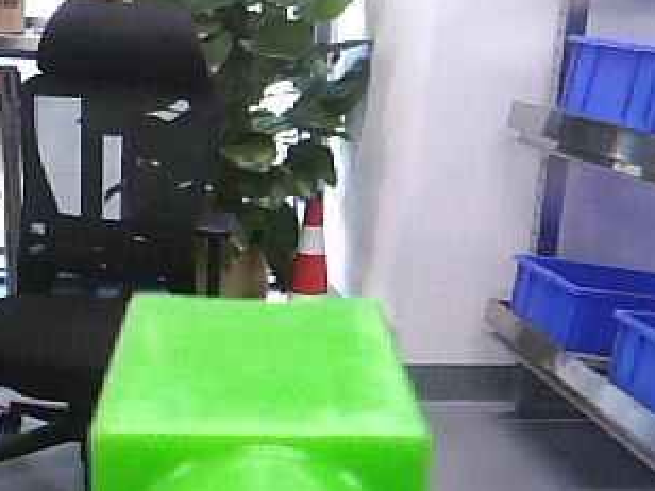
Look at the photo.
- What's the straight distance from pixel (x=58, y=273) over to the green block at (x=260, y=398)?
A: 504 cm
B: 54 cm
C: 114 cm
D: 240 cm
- D
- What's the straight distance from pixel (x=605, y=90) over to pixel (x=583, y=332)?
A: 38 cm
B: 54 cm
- B
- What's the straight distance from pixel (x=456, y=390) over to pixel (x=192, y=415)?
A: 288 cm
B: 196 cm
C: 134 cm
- A
